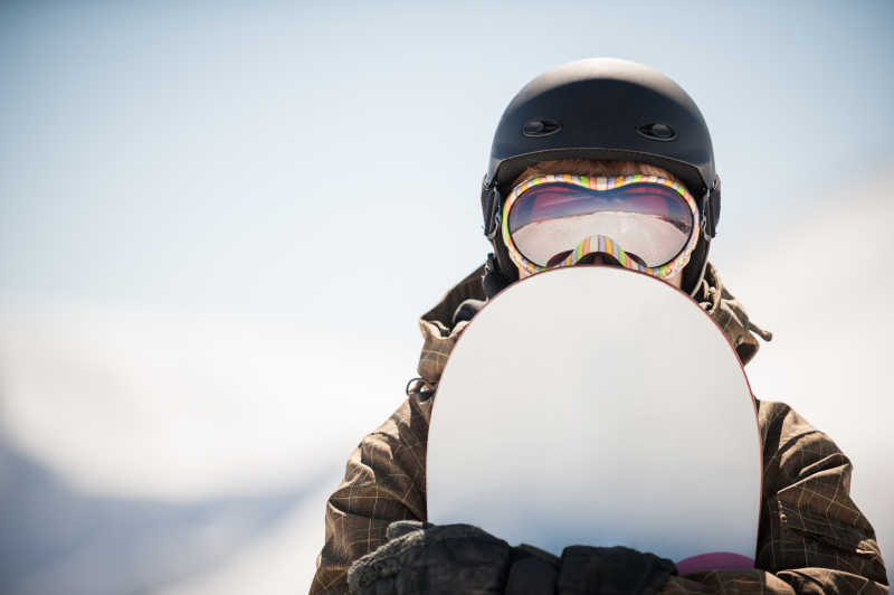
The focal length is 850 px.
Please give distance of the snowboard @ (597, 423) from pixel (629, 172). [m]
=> Straight line: 0.300 m.
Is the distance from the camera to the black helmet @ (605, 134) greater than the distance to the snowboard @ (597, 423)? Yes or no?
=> Yes.
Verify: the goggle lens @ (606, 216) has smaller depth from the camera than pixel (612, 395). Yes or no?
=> No.
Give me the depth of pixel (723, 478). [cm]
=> 60.9 cm, roughly.
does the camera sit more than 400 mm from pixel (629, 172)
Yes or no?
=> Yes.
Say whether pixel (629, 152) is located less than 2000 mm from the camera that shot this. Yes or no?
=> Yes.
